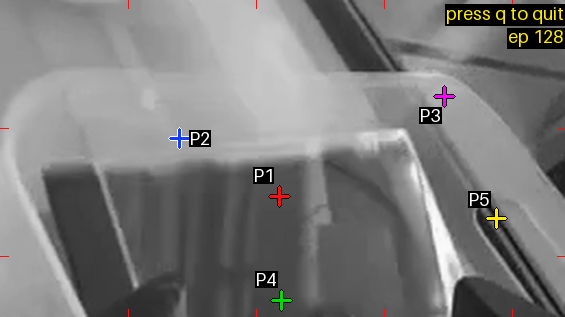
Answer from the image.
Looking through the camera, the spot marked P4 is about 17.1 cm away.
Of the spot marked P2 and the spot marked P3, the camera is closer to the spot marked P2.
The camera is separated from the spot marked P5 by 26.0 cm.
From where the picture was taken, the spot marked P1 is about 18.6 cm away.
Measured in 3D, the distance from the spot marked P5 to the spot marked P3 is 4.9 cm.
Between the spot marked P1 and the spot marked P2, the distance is 3.3 cm.
